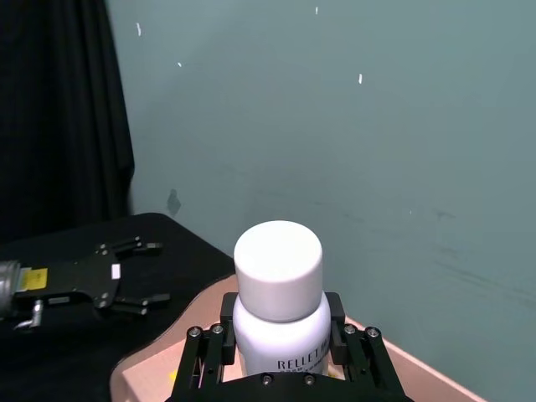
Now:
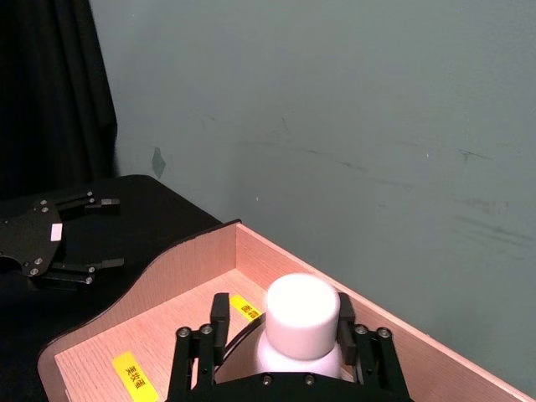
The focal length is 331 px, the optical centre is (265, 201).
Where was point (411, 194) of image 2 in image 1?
[400, 242]
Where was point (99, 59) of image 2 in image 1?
[122, 109]
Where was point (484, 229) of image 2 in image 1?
[457, 273]
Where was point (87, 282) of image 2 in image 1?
[142, 313]
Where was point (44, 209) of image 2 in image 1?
[104, 252]
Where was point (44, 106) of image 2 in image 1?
[71, 150]
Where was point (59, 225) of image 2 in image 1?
[117, 266]
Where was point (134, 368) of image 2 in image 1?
hidden
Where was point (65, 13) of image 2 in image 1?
[97, 71]
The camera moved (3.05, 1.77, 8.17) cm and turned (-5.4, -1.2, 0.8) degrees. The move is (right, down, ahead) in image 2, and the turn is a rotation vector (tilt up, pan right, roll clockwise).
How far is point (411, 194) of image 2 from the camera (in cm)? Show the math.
Same point in image 1: (400, 242)
Lens distortion: small
Corrected for the turn = (400, 242) rotated by (5.4, 1.2, -0.8) degrees = (408, 209)
Disparity in y = 209 − 194 = 15 px
Pixels from centre = 209 − 201 = 8 px
Depth = (focal length × move down − pixels from centre × move ahead) ÷ disparity = (331 × 1.77 − 8 × 8.17) ÷ 15 = (585.87 − 65.36) ÷ 15 = 520.51 ÷ 15 = 34.7 cm
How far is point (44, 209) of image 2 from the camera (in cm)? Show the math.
Same point in image 1: (104, 252)
Lens distortion: small
Corrected for the turn = (104, 252) rotated by (5.4, 1.2, -0.8) degrees = (115, 222)
Disparity in x = 115 − 44 = 71 px
Pixels from centre = 115 − 265 = -150 px
Depth = (focal length × move right − pixels from centre × move ahead) ÷ disparity = (331 × 3.05 − (-150) × 8.17) ÷ 71 = (1009.55 − (-1225.5)) ÷ 71 = 2235.05 ÷ 71 = 31.5 cm
